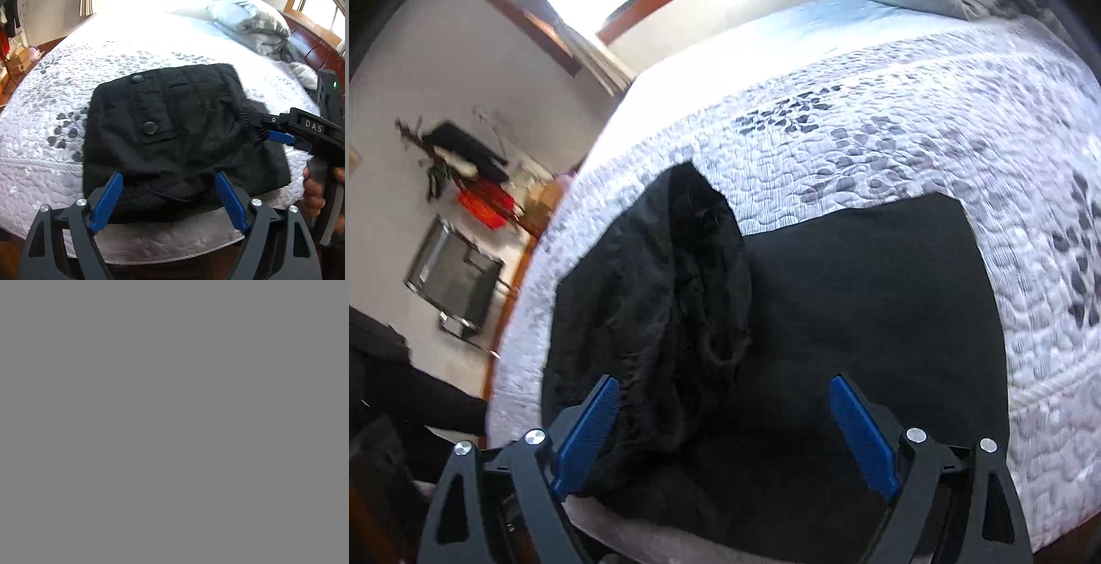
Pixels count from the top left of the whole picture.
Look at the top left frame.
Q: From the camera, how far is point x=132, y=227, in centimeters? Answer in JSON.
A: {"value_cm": 16.8}
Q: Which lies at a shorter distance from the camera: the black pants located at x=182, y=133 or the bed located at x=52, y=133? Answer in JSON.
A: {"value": "black pants"}
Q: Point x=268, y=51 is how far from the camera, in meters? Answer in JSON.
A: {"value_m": 0.804}
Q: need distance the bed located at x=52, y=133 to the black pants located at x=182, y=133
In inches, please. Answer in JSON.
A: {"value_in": 9.8}
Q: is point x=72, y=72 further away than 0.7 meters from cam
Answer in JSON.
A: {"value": false}
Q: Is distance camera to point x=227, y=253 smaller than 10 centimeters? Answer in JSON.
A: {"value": false}
